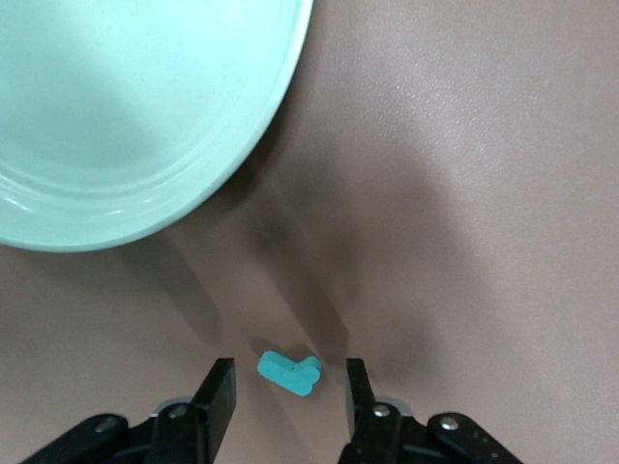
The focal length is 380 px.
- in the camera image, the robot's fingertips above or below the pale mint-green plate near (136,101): Below
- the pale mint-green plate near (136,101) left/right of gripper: Left
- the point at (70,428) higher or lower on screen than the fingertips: Lower
